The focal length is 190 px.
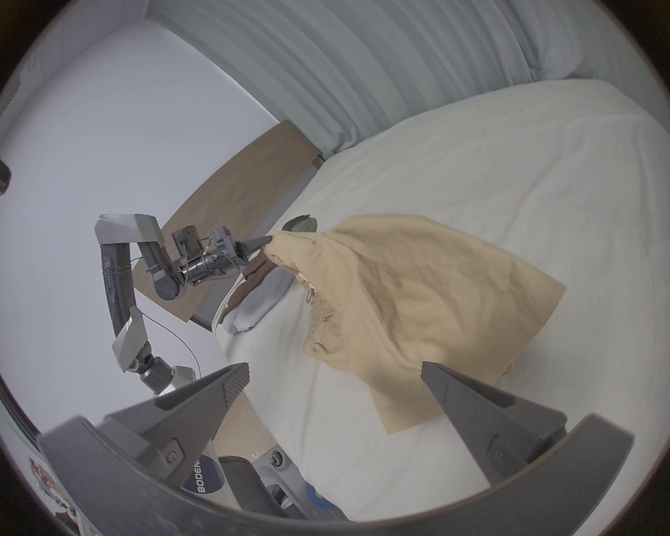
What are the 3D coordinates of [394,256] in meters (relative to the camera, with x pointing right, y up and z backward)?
(0.079, 0.015, -0.243)

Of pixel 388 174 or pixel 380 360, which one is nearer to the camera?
pixel 380 360

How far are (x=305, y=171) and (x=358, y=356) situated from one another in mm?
1410

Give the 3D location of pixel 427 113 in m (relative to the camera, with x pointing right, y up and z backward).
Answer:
(0.496, 0.835, -0.761)

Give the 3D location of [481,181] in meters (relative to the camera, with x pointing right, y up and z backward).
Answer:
(0.285, 0.170, -0.284)

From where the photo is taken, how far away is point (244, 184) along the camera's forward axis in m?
1.010

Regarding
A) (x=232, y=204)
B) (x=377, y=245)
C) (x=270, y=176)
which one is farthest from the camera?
(x=270, y=176)

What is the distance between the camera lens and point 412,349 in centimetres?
16.6

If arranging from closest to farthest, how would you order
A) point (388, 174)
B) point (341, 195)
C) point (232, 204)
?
point (388, 174)
point (341, 195)
point (232, 204)

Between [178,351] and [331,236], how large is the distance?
3.527ft

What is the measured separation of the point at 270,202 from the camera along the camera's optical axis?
1122 millimetres

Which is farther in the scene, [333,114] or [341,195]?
[333,114]

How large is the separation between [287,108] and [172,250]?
120.1 centimetres

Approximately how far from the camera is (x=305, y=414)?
24.5 cm

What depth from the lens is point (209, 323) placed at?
0.887 meters

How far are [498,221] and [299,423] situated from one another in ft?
1.431

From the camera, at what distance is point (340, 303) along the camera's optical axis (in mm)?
285

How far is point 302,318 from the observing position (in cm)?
39.7

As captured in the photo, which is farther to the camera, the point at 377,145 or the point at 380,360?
the point at 377,145

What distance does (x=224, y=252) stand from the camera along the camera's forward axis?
1.173ft

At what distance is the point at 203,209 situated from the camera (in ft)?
2.850

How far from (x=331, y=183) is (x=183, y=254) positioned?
0.729 m

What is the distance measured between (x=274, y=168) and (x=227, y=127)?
0.462 m
